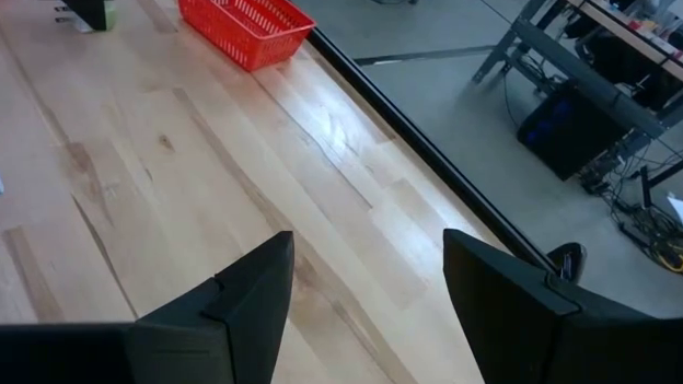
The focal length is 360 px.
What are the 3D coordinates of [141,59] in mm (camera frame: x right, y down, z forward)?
(-215, -143, 381)

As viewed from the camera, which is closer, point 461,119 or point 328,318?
point 328,318

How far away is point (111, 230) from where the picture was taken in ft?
0.859

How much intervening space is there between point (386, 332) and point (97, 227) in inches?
9.35

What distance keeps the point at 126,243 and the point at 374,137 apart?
0.302 m

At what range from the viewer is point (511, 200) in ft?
6.789

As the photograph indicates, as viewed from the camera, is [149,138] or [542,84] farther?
[542,84]

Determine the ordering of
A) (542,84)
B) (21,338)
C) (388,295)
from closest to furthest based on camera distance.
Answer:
(21,338)
(388,295)
(542,84)

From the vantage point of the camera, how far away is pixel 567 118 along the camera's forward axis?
91.65 inches

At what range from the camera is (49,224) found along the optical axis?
248mm

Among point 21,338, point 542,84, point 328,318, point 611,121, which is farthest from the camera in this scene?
point 542,84

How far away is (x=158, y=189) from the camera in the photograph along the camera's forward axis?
29.6cm

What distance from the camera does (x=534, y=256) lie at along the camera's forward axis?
1.353 feet

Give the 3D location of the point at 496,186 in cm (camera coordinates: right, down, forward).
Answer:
(91.3, -3.3, 209.5)

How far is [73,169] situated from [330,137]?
0.818ft

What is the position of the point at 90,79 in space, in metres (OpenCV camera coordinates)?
(-0.240, -0.108, 0.338)

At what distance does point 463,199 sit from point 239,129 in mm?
280

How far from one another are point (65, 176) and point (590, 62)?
3030mm

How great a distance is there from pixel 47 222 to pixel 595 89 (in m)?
2.772

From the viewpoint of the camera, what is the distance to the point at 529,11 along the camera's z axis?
254.0 cm

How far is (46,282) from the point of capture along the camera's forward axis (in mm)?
227

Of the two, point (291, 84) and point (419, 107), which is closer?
point (291, 84)

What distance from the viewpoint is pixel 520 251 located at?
0.418 metres
